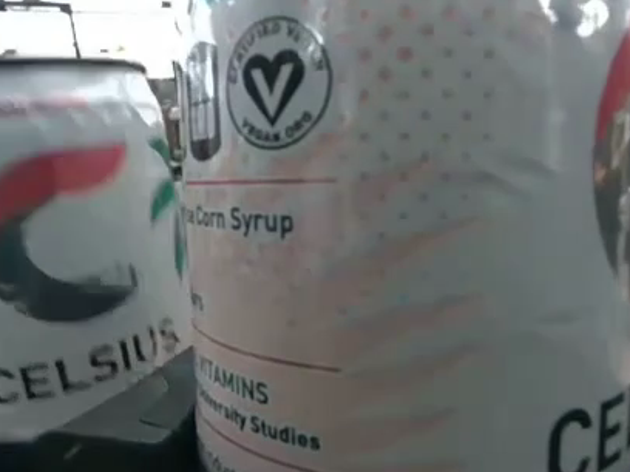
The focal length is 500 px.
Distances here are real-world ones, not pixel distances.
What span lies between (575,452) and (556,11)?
1.91 inches

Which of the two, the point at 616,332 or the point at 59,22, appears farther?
the point at 59,22

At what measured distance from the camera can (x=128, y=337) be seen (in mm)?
103

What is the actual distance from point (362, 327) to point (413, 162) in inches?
0.72

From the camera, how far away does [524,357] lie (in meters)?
0.053

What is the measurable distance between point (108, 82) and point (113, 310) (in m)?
0.045

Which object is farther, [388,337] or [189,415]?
[189,415]

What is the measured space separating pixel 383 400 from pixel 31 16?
391.8cm

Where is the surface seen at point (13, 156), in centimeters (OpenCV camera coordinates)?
(-5.2, -1.4, 8.9)

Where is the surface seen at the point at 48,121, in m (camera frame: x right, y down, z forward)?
(-0.047, -0.020, 0.091)

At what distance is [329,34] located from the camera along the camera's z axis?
5.1cm

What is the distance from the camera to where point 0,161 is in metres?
0.089

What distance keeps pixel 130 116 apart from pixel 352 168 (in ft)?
0.216

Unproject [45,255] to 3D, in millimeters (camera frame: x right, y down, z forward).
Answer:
(-49, 4, 94)

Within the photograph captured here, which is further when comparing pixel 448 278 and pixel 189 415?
pixel 189 415

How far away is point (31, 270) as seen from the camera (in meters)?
0.093

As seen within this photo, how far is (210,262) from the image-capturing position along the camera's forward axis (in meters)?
0.062

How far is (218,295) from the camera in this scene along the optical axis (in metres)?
0.062

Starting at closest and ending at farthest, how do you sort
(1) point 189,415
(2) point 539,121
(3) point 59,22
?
(2) point 539,121
(1) point 189,415
(3) point 59,22

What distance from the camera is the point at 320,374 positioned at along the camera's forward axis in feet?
0.182

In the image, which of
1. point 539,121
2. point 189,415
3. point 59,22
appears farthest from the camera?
point 59,22

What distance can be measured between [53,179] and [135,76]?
0.029 m

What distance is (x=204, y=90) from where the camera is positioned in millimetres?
60
